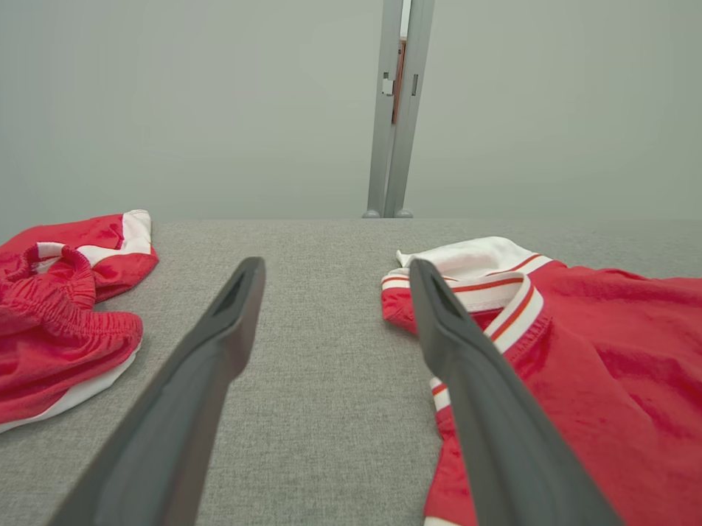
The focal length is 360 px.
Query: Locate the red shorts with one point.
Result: (9,328)
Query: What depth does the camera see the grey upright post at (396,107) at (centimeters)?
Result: 64.7 centimetres
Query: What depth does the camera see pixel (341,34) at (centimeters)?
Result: 56.7 centimetres
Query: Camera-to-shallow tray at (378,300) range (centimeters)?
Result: I don't see any shallow tray in this image.
